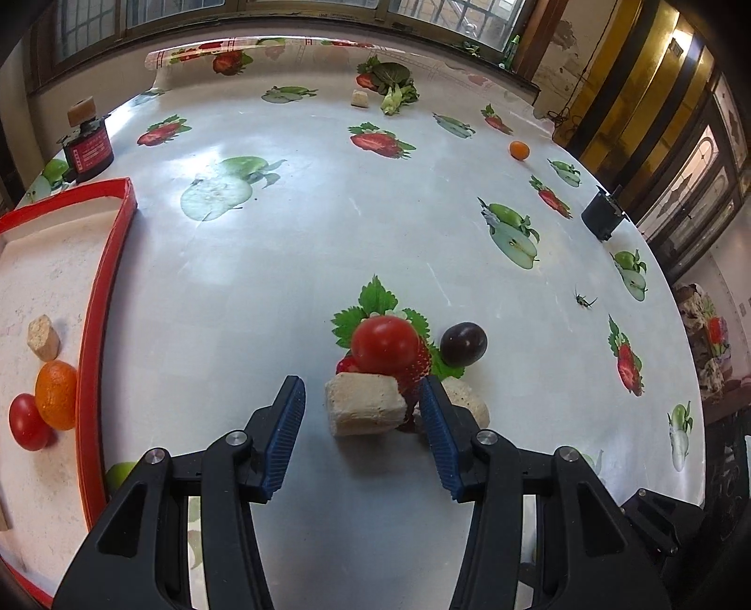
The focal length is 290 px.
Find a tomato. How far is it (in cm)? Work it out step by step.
Location: (384, 346)
Opposite edges: (350, 344), (419, 344)
Span in the image = 419 − 350 = 69 px
True span ≈ 3.4 cm
Distance = focal length × true span ÷ span in the image = 290 × 3.4 ÷ 69 = 14.3 cm
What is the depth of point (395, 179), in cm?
25.2
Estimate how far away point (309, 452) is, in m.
0.124
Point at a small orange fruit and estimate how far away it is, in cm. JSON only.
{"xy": [520, 151], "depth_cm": 37.0}
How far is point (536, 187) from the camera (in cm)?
34.2
